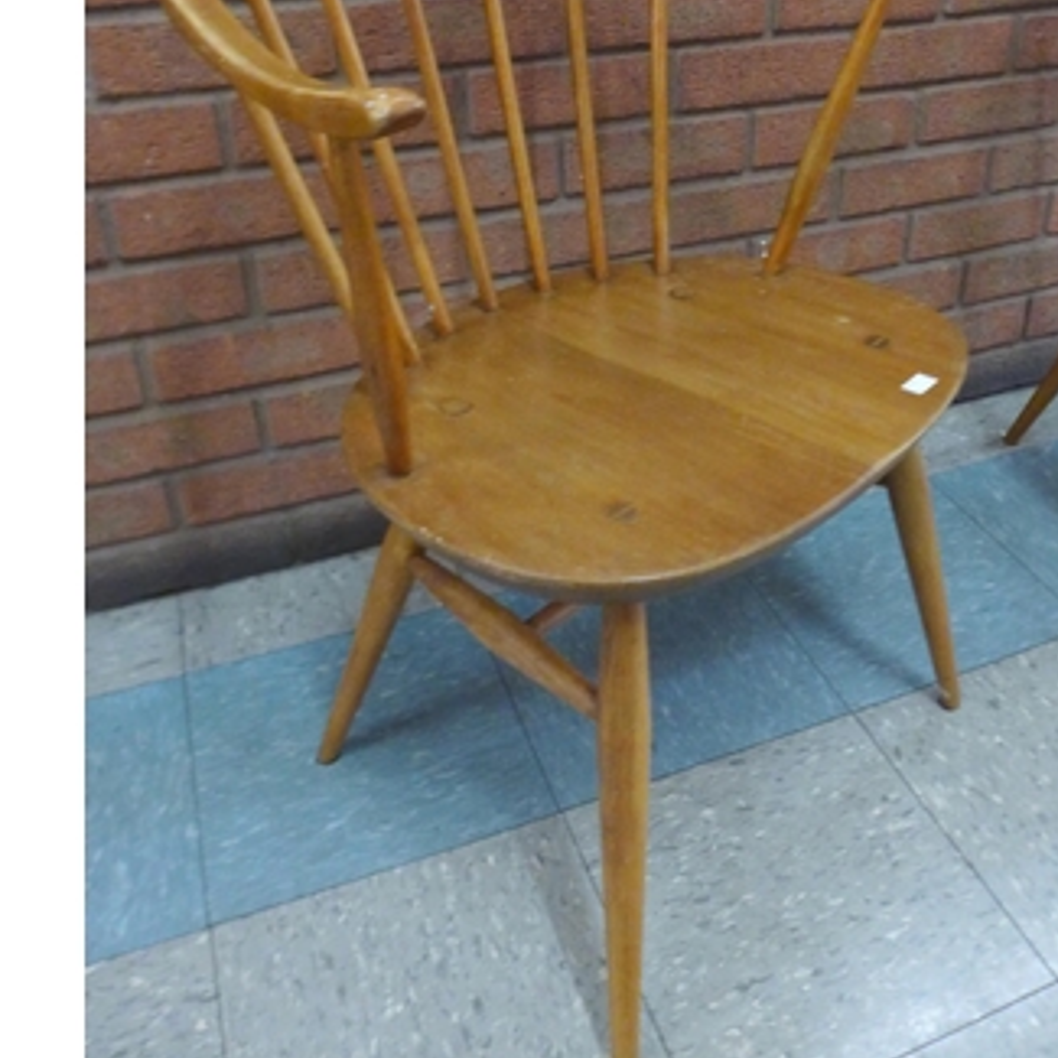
measured depth of the chair seat at (659, 421) - 110.1 cm
the chair leg at (626, 818) distance to camera - 104.5 cm
